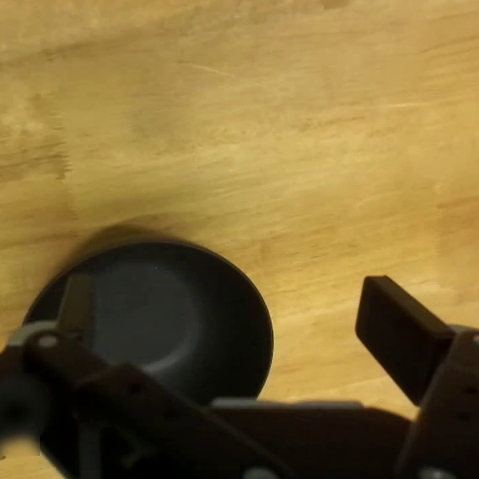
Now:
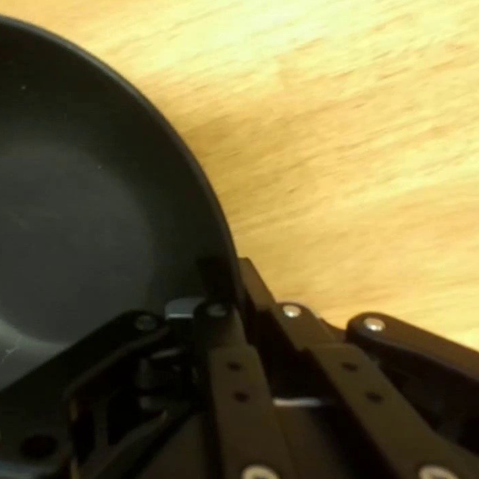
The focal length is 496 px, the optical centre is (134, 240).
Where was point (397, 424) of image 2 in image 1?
on the gripper
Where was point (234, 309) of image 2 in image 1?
on the gripper
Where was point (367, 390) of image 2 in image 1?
on the gripper
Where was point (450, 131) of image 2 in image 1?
[342, 287]
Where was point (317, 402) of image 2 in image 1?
on the gripper
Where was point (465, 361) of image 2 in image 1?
on the gripper
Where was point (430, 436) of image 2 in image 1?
on the gripper
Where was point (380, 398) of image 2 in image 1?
on the gripper
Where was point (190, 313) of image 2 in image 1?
on the gripper
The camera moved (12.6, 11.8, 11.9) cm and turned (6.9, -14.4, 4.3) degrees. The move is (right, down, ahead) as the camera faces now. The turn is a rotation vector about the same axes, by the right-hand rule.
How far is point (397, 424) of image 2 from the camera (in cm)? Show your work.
Match in image 1: it moves with the camera, so can't triangulate
Estimated depth: about 8.0 cm
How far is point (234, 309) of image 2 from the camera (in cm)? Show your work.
Match in image 1: it moves with the camera, so can't triangulate
Estimated depth: about 13.2 cm
